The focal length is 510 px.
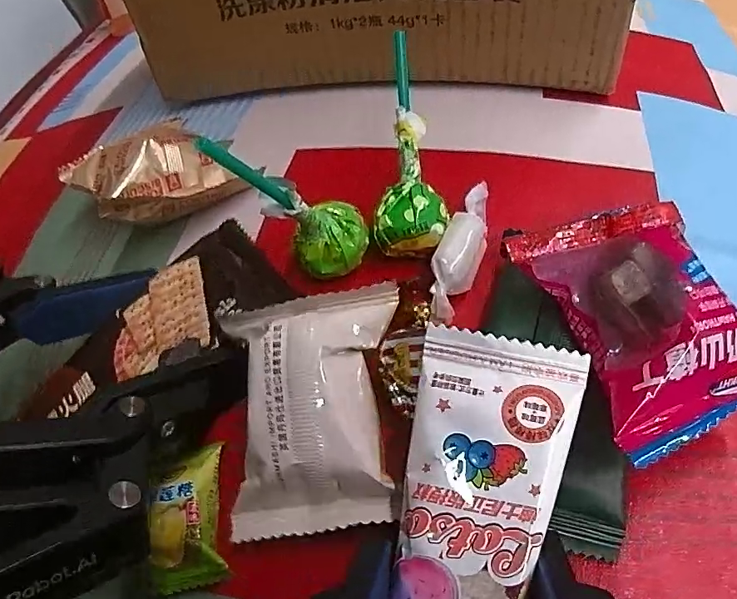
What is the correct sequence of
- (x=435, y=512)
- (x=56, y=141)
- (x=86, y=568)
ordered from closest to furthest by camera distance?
(x=86, y=568) < (x=435, y=512) < (x=56, y=141)

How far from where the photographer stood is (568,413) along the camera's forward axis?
10.2 centimetres

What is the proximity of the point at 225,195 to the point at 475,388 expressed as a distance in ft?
0.464

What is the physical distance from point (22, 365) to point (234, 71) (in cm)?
16.7

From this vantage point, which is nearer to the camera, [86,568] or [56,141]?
[86,568]

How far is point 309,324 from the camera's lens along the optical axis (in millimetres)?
129

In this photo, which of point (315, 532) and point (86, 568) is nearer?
point (86, 568)

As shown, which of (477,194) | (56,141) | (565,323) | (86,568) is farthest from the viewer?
(56,141)

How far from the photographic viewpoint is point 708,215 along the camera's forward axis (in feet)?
0.547

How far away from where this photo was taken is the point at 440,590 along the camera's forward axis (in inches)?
3.72

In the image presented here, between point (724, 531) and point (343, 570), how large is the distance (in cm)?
10.6

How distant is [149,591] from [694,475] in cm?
16.3

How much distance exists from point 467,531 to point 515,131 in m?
0.167

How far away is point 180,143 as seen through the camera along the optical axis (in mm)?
190

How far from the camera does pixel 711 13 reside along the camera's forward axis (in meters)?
0.282

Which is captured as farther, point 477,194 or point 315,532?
point 477,194

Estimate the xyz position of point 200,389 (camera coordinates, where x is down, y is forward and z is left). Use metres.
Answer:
(0.023, 0.134, 0.046)

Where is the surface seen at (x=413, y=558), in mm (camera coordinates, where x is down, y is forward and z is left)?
(54, 98, -8)

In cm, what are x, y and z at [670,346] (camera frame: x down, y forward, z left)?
(0.8, 9.8, -6.6)

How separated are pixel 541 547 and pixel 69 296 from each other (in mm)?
156

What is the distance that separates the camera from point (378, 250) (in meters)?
0.176

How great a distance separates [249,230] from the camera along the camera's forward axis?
0.643ft

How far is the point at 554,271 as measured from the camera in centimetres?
13.3
